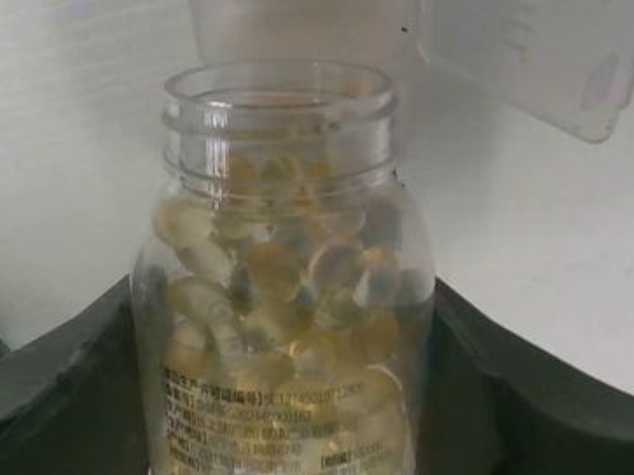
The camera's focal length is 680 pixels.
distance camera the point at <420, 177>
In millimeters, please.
Around 180 mm.
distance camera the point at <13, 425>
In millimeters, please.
Around 65 mm.
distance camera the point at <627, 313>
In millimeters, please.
Around 229 mm.
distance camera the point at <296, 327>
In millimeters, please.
Around 99 mm.
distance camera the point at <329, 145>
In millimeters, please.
Around 97 mm.
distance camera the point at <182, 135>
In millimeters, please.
Around 99 mm.
